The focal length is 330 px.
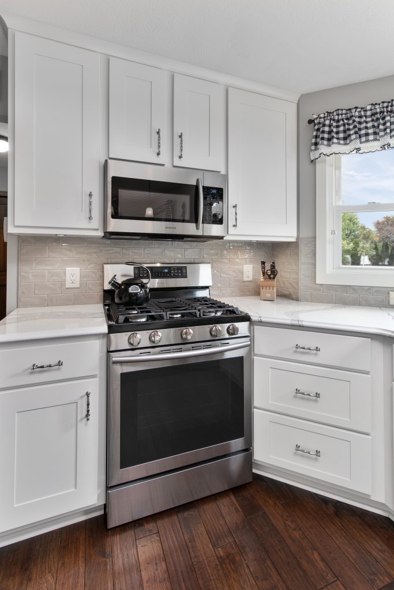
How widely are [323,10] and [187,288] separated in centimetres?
165

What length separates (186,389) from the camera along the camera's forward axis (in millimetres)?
1670

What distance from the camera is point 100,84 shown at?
1.79 m

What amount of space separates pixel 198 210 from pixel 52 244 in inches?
36.1

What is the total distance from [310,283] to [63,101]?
6.31 feet

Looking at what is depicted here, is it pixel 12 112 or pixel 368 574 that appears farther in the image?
pixel 12 112

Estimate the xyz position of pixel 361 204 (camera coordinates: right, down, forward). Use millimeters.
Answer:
(1141, -628, 2250)

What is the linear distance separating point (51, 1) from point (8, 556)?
2.47 metres

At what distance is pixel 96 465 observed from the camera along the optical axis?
152 cm

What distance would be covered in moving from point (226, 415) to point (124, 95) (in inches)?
74.0

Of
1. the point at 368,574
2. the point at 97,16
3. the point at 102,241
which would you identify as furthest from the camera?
the point at 102,241

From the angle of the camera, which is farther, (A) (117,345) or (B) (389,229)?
(B) (389,229)

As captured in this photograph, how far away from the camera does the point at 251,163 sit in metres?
2.20

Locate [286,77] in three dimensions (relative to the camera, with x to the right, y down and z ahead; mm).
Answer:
(588, -1423, 2127)

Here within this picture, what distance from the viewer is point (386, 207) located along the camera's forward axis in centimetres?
217

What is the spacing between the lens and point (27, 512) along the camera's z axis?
140 centimetres

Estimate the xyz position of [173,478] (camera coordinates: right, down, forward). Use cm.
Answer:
(-12, 93, 164)

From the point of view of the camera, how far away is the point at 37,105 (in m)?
1.66

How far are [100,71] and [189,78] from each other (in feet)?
1.78

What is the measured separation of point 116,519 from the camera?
4.96 feet

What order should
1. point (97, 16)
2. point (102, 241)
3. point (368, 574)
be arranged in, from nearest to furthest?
1. point (368, 574)
2. point (97, 16)
3. point (102, 241)

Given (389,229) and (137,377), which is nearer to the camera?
(137,377)

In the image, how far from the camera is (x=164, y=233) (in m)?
1.92
